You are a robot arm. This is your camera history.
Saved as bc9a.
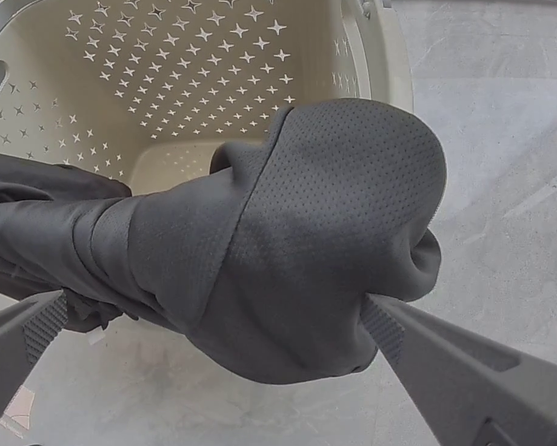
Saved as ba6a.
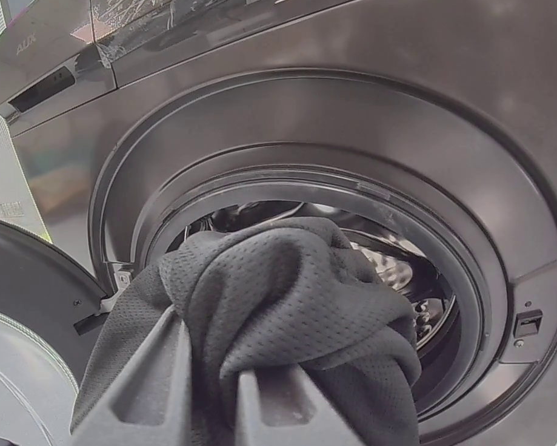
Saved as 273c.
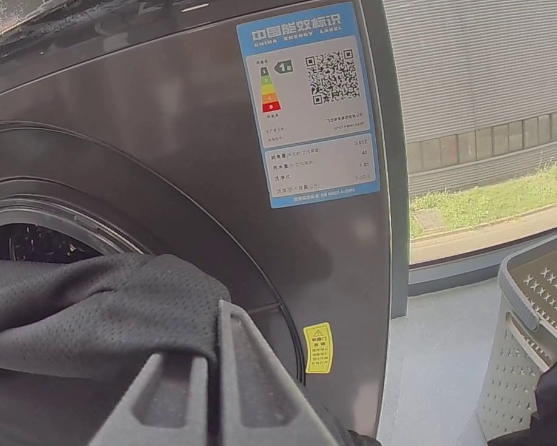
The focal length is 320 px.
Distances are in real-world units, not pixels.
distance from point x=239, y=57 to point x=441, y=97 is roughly 789 millimeters
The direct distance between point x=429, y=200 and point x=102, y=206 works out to 900 millimeters.
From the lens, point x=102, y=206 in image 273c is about 209 millimeters away.
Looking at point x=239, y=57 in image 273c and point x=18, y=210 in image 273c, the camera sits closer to point x=239, y=57 in image 273c.
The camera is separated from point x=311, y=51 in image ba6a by 163 millimeters.
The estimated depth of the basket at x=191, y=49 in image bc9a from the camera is 302 millimeters.
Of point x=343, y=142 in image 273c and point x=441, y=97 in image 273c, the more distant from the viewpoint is point x=441, y=97 in image 273c.
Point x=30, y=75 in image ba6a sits 211 millimeters from the camera.
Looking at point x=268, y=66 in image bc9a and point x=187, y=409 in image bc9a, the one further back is point x=187, y=409 in image bc9a.
